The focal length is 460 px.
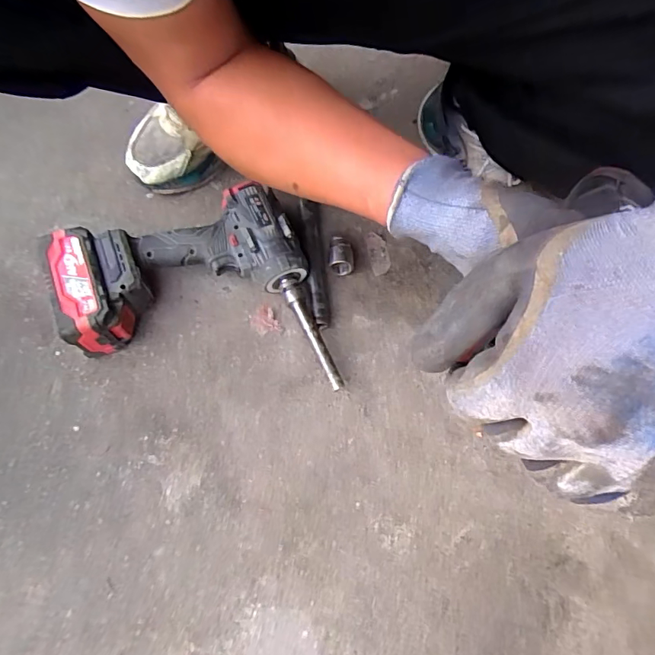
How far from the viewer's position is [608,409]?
0.505 feet

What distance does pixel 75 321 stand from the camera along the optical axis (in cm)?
41.2

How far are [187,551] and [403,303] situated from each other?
1.095ft

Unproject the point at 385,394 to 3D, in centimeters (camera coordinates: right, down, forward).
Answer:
(6.2, 7.1, 48.6)

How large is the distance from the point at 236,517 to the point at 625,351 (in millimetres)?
383

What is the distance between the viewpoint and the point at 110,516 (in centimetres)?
43.1

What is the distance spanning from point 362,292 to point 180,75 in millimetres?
290

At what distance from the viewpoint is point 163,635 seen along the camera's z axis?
0.40m

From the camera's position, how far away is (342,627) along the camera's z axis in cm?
40.9

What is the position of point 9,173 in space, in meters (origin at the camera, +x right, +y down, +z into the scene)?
(-0.363, -0.176, 0.524)

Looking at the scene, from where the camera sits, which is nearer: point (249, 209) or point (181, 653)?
point (181, 653)

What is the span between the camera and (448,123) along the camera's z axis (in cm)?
50.0

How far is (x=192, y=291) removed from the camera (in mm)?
508

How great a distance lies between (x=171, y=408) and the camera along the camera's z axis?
46.9cm

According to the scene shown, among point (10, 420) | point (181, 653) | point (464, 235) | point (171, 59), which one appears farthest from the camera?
point (10, 420)

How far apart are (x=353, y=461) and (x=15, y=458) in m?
0.33

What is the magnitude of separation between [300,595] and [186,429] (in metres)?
0.19

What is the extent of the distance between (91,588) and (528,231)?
0.45 m

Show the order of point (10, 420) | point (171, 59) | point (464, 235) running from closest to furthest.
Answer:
point (464, 235)
point (171, 59)
point (10, 420)

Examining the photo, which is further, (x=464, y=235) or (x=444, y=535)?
(x=444, y=535)

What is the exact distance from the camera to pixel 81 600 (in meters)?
0.40

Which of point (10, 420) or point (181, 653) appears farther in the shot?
point (10, 420)

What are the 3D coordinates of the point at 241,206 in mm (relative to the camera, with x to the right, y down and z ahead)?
(-90, -127, 482)
